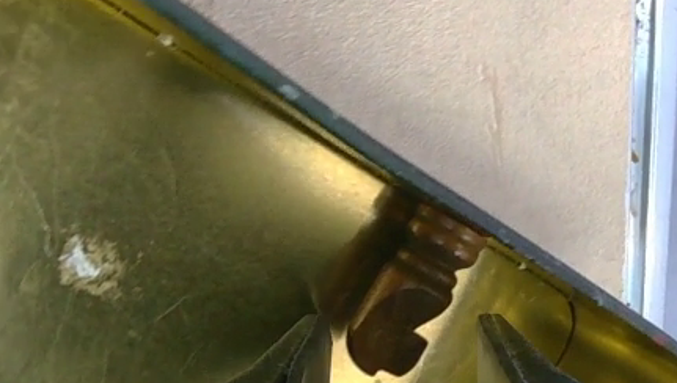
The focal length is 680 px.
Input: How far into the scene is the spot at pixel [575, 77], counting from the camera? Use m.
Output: 0.171 m.
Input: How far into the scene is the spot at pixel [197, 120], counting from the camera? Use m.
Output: 0.135 m.
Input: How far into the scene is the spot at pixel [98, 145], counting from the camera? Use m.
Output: 0.129 m.
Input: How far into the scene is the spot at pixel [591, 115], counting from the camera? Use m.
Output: 0.175 m.
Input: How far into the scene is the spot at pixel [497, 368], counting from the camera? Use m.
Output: 0.106 m.
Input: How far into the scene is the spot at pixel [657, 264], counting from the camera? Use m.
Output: 0.226 m.
